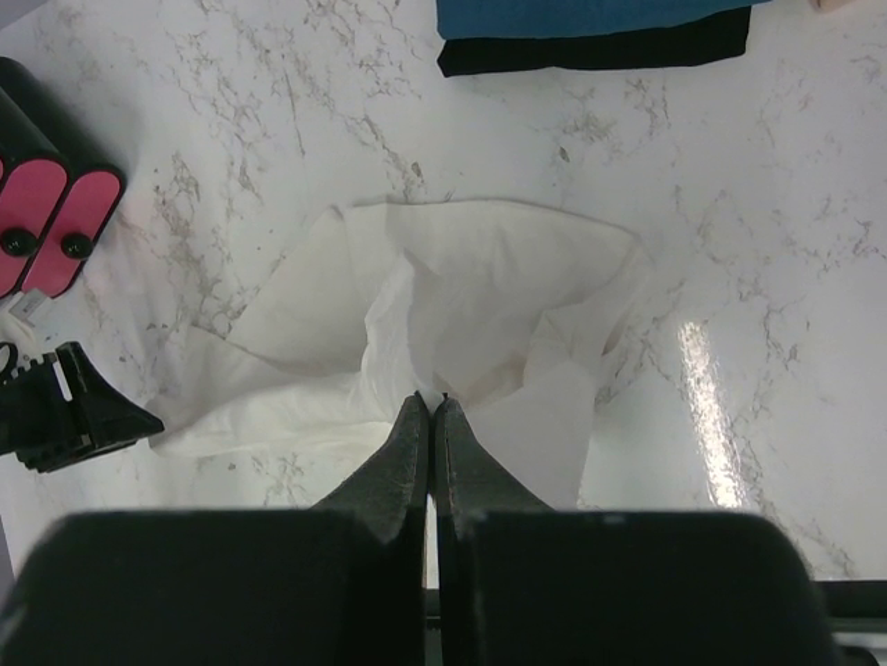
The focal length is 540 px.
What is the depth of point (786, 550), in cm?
3.4
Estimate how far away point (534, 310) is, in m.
0.450
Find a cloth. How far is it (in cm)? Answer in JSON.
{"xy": [715, 38], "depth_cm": 37.7}
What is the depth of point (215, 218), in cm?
56.3
